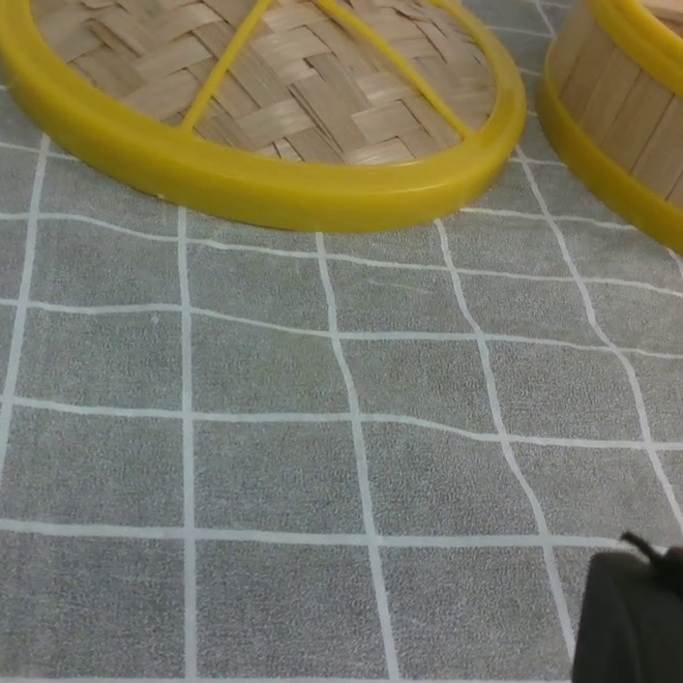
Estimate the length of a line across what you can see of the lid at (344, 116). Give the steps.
Physical size ≈ 19.5 cm
Endpoints: (29, 116), (525, 116)
Apparent size = 525 - 29 = 496 px
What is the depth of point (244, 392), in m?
0.263
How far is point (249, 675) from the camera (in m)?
0.206
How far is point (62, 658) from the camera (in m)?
0.199
